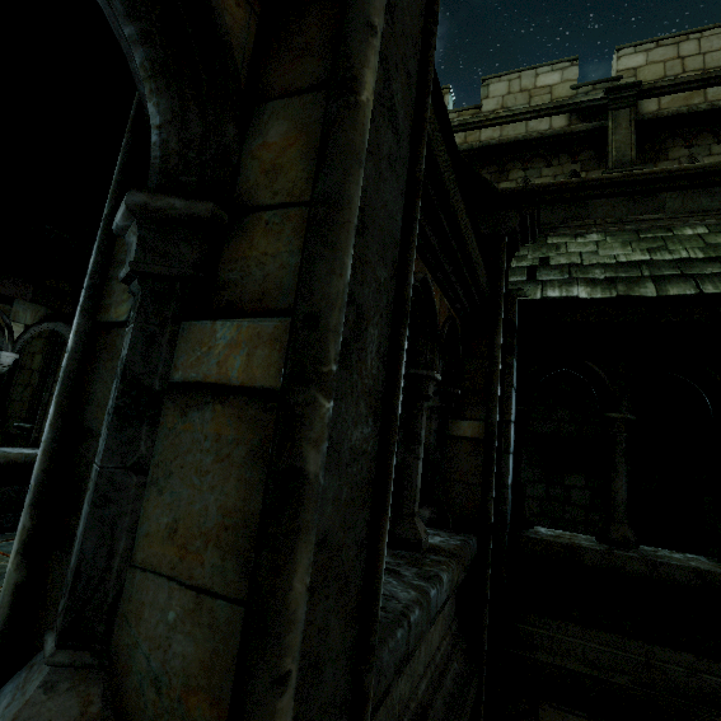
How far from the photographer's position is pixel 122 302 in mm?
1131

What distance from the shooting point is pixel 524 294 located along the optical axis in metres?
4.35

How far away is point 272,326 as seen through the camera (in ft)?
2.97

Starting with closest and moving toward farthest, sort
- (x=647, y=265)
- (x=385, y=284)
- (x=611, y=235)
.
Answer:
(x=385, y=284) → (x=647, y=265) → (x=611, y=235)

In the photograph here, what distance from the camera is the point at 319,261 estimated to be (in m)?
0.83

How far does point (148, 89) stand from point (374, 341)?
0.86 metres

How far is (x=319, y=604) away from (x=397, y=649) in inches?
39.8

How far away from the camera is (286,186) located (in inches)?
38.5

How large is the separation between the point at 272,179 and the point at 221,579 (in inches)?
35.3

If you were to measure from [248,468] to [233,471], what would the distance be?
0.04 meters

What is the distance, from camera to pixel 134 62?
1.11 metres

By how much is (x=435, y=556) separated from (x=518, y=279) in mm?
3253

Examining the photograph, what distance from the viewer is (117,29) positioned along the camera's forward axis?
3.52 ft

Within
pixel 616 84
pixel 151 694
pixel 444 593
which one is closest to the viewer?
pixel 151 694

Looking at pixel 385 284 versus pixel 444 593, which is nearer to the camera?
pixel 385 284

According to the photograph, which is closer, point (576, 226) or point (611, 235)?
point (611, 235)

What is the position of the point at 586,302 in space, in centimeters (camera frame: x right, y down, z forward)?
(232, -60, 406)

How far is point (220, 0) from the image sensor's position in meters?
1.03

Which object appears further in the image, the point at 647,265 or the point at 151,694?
the point at 647,265

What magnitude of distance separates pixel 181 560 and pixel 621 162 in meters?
10.6

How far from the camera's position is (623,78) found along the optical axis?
8.70m

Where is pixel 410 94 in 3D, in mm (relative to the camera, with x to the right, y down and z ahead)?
(162, -861, 1290)

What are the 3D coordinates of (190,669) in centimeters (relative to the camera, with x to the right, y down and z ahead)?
(-33, 59, 81)
